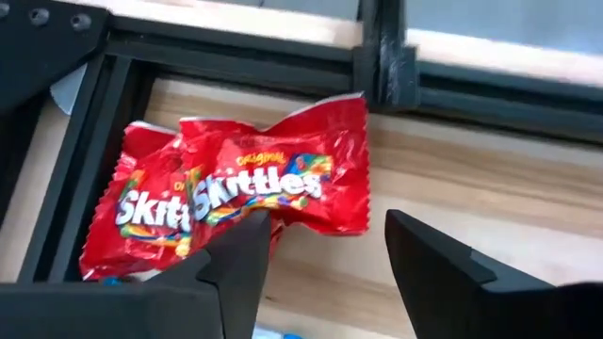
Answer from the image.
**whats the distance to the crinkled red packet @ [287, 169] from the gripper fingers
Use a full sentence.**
The crinkled red packet @ [287, 169] sits 2.6 centimetres from the gripper's fingertips.

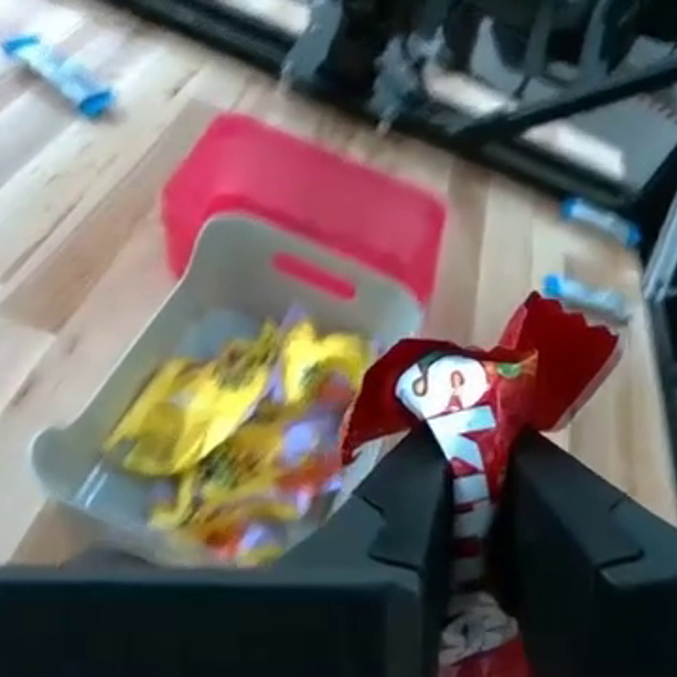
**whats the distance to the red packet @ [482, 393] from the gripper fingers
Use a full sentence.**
The red packet @ [482, 393] sits 1.9 centimetres from the gripper's fingertips.

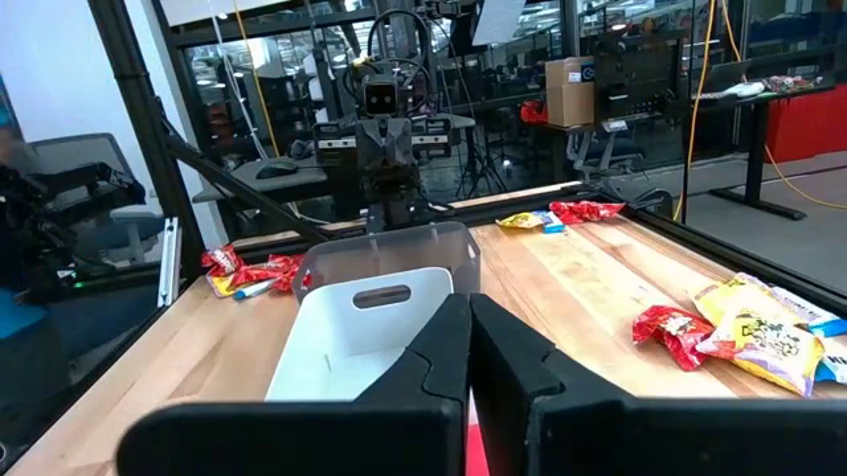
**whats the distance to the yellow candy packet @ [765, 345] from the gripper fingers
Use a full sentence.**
The yellow candy packet @ [765, 345] sits 35.2 centimetres from the gripper's fingertips.

